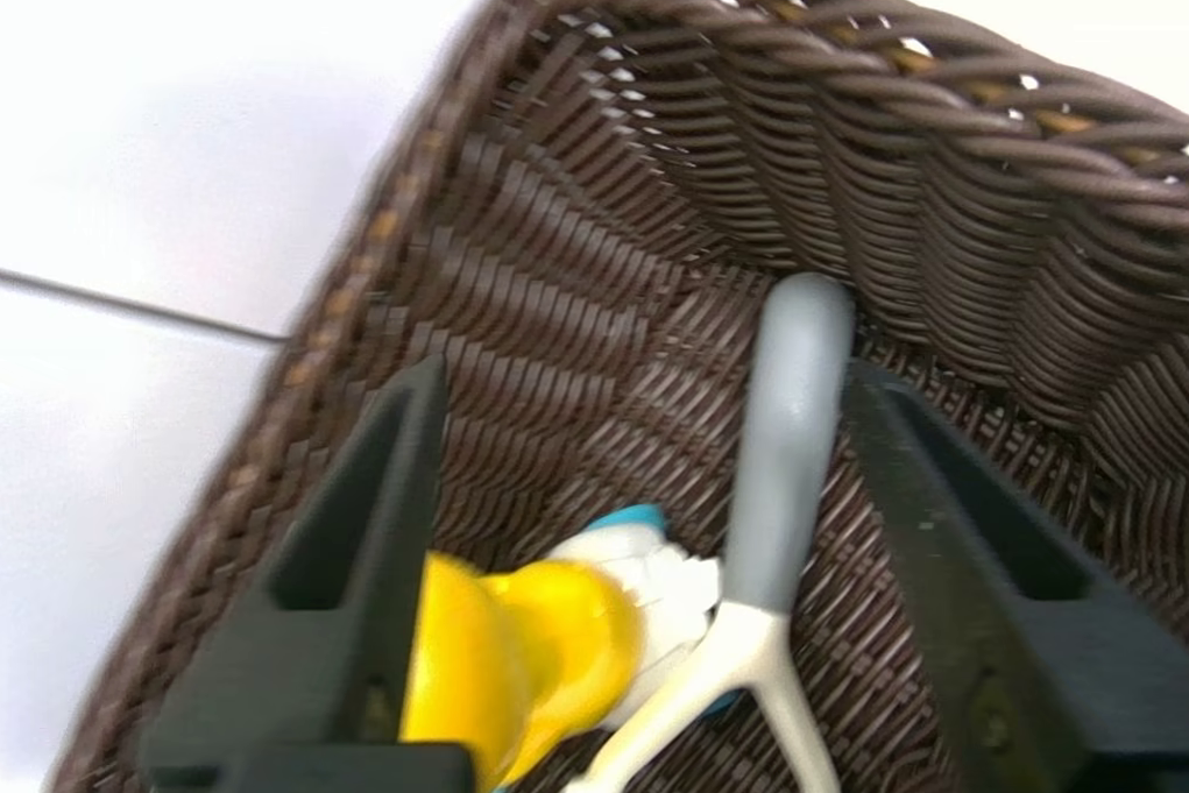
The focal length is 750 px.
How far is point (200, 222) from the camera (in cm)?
15.1
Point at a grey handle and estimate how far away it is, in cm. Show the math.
Location: (804, 345)
Endpoints: (757, 606), (816, 274)
Apparent size = √((816 - 757)² + (606 - 274)²) = 337 px
Real size ≈ 8.4 cm
Depth = focal length × real size / apparent size = 750 × 8.4 / 337 = 18.7 cm
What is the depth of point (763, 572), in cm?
18.0
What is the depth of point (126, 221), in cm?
14.3
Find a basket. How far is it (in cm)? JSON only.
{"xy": [679, 141], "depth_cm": 17.2}
